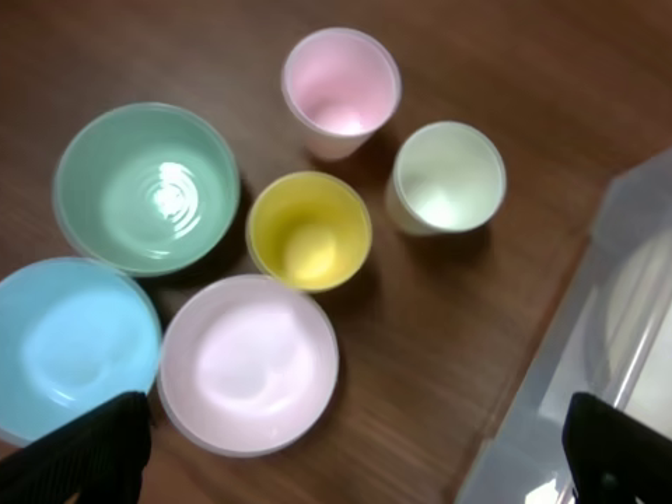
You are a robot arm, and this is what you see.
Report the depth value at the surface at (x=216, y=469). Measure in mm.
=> approximately 347 millimetres
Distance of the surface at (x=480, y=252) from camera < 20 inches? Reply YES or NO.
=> YES
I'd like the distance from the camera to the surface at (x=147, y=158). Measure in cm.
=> approximately 36.9 centimetres
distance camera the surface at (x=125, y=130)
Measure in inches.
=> approximately 13.7 inches
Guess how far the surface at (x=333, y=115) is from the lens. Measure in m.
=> approximately 0.392 metres
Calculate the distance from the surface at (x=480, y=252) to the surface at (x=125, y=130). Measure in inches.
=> approximately 11.9 inches
